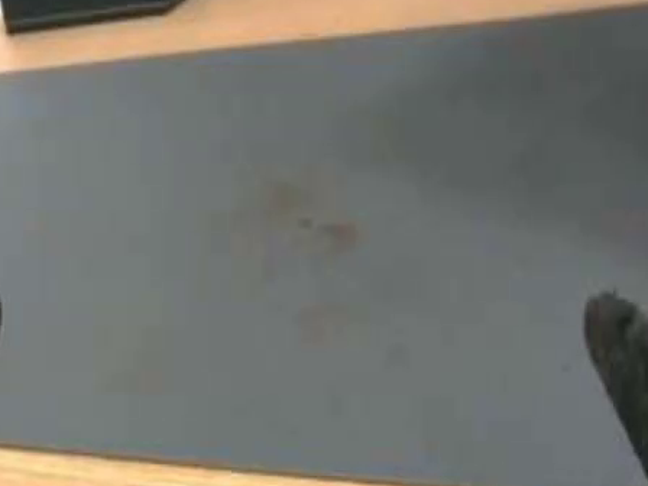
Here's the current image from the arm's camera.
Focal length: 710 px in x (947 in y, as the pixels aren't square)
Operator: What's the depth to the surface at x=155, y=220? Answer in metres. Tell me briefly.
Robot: 0.357 metres.
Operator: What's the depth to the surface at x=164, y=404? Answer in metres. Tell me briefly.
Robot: 0.245 metres.
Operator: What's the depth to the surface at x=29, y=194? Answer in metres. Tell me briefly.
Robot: 0.404 metres.
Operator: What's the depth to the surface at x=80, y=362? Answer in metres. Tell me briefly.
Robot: 0.270 metres.
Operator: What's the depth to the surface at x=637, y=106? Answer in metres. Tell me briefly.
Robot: 0.391 metres.
